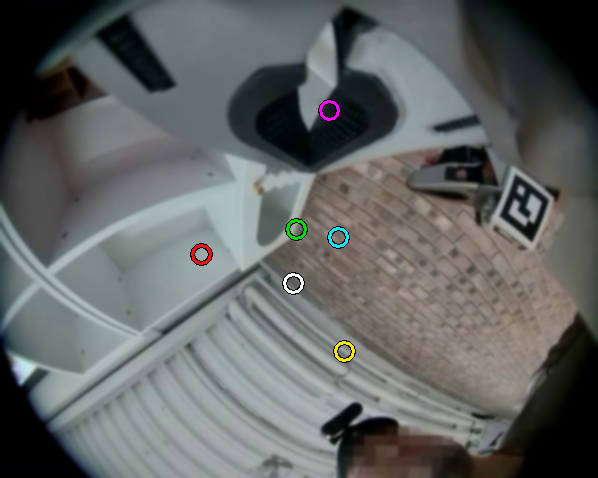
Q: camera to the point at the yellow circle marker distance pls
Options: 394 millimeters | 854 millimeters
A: 854 millimeters
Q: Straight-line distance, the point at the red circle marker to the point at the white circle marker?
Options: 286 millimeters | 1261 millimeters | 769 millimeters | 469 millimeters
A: 769 millimeters
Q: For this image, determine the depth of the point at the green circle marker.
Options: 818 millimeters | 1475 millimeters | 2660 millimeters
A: 818 millimeters
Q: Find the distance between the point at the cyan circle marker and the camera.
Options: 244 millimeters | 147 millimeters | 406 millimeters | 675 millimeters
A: 675 millimeters
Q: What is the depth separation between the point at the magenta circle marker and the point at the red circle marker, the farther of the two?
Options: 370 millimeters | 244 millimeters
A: 370 millimeters
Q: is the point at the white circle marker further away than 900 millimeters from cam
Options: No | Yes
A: Yes
